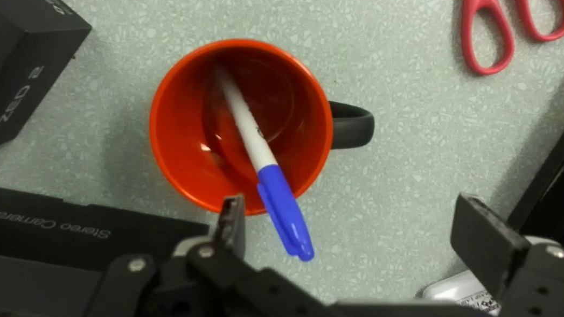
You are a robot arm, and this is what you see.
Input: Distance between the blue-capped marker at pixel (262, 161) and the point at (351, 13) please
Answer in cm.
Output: ~12.5cm.
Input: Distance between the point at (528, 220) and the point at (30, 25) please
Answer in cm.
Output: ~33.6cm.
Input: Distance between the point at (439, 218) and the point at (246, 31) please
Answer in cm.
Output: ~20.2cm.
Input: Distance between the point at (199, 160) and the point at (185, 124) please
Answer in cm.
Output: ~2.2cm.
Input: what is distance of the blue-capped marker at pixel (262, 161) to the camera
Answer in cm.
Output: ~19.7cm.
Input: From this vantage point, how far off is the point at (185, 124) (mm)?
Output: ~229mm.
